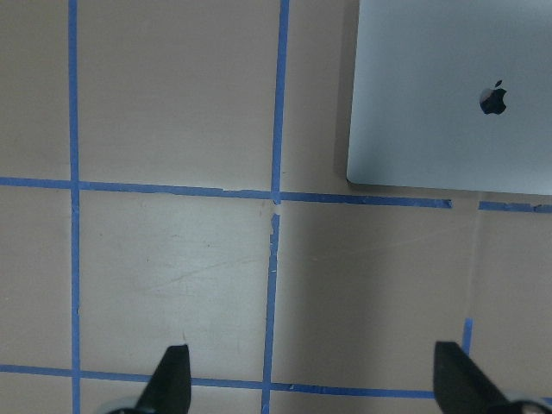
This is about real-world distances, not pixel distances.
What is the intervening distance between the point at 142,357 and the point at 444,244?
39.5 cm

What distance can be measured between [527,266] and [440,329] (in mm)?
126

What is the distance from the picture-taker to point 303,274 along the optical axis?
484 mm

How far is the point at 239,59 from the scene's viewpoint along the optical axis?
0.455 m

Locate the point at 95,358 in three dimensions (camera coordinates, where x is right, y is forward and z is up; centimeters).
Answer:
(-23.0, 50.3, -18.9)

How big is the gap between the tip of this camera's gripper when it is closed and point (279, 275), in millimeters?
325

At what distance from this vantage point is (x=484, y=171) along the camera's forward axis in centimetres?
45.4

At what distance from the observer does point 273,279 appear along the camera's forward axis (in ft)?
1.592

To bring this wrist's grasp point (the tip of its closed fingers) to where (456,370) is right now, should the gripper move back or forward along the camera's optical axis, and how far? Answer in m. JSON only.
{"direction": "back", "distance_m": 0.035}

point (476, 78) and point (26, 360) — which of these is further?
point (26, 360)

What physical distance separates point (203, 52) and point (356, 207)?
251mm

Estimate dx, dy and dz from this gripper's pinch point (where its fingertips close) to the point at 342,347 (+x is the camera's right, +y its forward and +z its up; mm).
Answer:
(67, 333, -113)

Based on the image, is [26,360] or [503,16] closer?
[503,16]

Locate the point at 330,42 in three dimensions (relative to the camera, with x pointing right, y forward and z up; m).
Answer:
(0.059, 0.450, 0.187)

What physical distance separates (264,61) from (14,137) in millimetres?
309

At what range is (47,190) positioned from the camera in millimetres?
479

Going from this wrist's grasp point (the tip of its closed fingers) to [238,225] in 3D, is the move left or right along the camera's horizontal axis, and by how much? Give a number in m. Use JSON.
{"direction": "left", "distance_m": 0.060}

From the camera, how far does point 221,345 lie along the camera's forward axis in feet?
1.630

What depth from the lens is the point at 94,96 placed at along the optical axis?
464 mm

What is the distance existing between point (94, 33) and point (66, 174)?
6.56 inches

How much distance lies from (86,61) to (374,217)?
380mm

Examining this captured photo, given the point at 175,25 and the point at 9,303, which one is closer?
the point at 175,25

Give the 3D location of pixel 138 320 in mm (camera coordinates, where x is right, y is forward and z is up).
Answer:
(-173, 496, -139)

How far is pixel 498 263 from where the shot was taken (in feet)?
1.559

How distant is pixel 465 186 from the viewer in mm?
457
